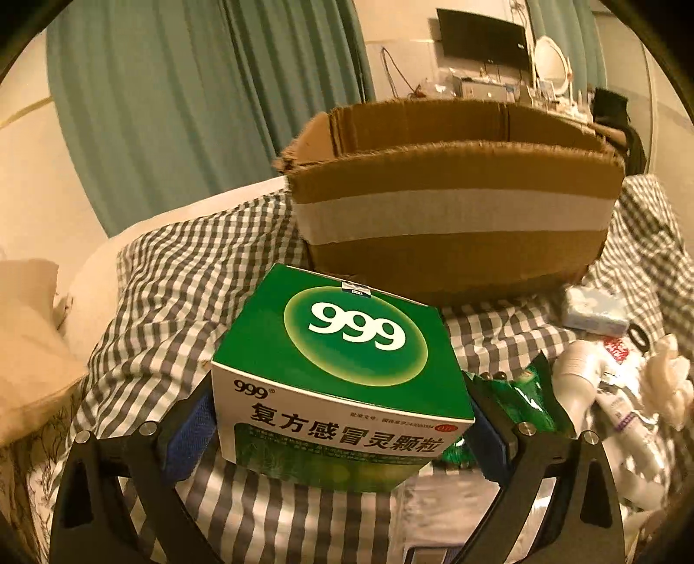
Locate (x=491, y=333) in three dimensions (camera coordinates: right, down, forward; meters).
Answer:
(0.127, 0.031, 0.193)

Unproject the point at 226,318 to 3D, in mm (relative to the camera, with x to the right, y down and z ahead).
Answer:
(-122, 24, 273)

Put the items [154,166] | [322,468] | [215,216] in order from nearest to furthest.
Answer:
[322,468]
[215,216]
[154,166]

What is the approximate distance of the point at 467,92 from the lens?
1117 mm

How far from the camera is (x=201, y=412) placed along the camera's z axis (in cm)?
7.7

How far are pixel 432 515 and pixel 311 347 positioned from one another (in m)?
0.141

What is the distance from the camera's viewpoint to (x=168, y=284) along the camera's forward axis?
0.260 metres

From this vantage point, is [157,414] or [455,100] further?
[455,100]

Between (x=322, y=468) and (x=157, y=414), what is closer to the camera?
(x=322, y=468)

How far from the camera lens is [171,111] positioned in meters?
0.823

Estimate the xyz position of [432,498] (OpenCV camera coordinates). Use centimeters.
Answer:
(5.8, 12.5, 12.3)

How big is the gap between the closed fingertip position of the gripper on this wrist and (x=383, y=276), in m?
0.079

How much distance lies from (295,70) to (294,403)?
2.189m

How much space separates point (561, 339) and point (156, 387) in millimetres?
334

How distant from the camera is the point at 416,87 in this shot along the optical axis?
1.419m

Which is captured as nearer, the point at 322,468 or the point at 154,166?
the point at 322,468

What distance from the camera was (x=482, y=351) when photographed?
0.595 ft

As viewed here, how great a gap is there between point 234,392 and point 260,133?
2.201m

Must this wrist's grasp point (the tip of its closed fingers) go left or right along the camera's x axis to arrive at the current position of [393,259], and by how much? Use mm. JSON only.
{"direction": "right", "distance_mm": 37}

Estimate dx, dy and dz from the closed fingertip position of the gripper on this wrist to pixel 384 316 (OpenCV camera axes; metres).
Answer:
(0.019, -0.026, -0.024)

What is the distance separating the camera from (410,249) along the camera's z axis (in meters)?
0.167

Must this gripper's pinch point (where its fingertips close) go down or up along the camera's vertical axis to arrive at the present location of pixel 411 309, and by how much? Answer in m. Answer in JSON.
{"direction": "up", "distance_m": 0.029}

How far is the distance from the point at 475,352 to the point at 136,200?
110.5 centimetres

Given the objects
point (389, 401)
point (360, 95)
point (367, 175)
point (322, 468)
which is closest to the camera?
point (389, 401)

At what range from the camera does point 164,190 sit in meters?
0.884

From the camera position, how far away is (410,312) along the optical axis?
4.50 inches

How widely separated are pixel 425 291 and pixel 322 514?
0.176 m
